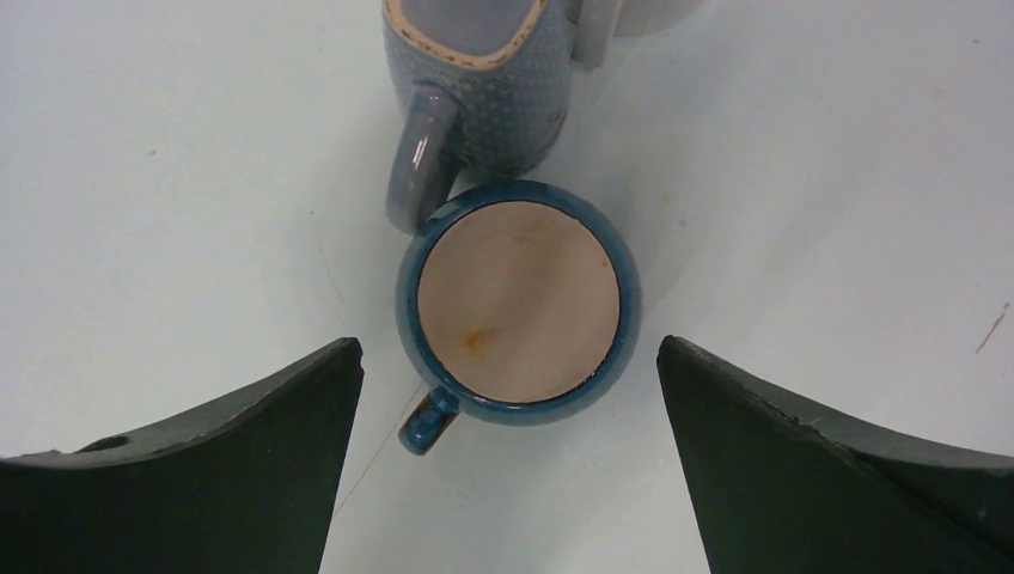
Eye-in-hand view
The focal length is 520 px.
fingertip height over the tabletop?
roughly 7.1 cm

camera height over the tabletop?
roughly 22.1 cm

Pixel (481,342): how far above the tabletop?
roughly 6.3 cm

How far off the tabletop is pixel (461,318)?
roughly 6.3 cm

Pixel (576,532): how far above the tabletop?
roughly 0.0 cm

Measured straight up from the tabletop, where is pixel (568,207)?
roughly 6.1 cm

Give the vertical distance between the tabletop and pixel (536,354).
roughly 6.3 cm

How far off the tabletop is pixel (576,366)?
roughly 6.3 cm

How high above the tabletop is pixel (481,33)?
roughly 8.7 cm

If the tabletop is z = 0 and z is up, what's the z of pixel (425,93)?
roughly 7.5 cm

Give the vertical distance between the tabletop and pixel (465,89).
roughly 7.8 cm

